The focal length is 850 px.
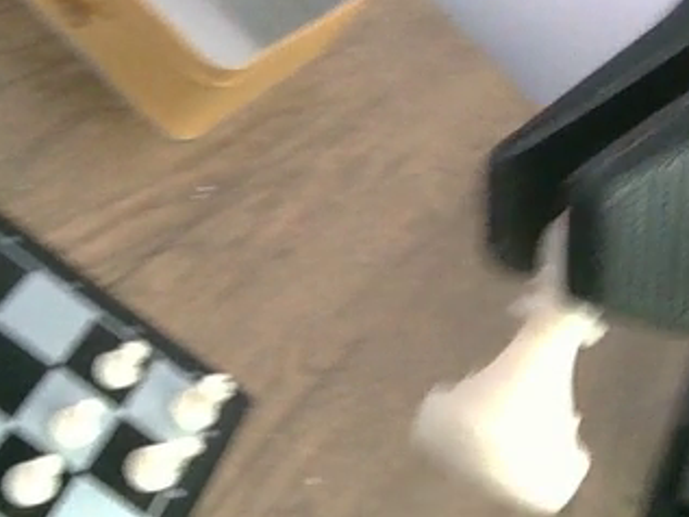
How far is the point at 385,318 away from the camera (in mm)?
476

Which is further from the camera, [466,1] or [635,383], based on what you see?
[466,1]

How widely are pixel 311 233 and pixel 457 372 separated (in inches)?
4.47

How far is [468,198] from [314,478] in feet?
0.838

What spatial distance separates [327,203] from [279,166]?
0.035 meters

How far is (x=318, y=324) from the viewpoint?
0.444 m

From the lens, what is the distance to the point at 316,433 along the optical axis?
0.407m

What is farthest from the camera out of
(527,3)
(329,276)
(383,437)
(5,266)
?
(527,3)

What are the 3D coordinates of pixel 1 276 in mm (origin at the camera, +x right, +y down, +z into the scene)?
(-140, 7, 337)

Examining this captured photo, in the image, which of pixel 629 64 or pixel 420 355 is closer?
pixel 629 64

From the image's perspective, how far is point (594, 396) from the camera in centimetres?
54.5

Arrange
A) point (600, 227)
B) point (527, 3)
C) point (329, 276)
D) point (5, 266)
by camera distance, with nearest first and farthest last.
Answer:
point (600, 227) < point (5, 266) < point (329, 276) < point (527, 3)

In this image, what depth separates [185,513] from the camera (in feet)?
1.079

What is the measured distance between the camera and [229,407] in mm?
369

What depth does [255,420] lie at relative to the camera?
0.391 meters

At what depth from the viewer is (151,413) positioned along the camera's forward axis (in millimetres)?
343

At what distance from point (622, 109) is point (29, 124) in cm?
36.0

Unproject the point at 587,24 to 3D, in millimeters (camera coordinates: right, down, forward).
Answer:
(195, -188, 708)

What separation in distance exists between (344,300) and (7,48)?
218mm

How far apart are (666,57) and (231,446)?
0.305m

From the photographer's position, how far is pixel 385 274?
0.495 metres

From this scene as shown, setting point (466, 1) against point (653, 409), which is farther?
point (466, 1)

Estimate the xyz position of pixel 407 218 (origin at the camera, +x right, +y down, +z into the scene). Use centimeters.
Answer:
(3.8, -2.5, 53.3)
